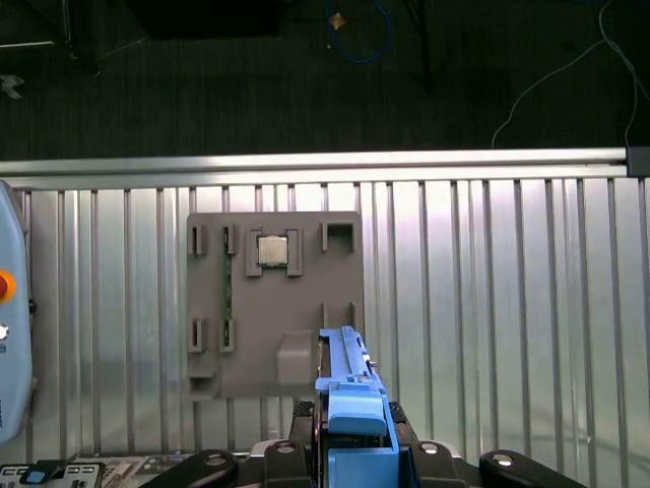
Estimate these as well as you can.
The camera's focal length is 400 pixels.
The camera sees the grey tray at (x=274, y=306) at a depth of 18.5 inches.
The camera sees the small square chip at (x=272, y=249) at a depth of 18.1 inches.
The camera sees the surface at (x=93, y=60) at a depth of 51.3 inches.
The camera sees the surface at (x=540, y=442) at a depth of 19.0 inches.
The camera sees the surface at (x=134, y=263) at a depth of 18.8 inches.
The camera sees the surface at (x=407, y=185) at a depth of 19.3 inches.
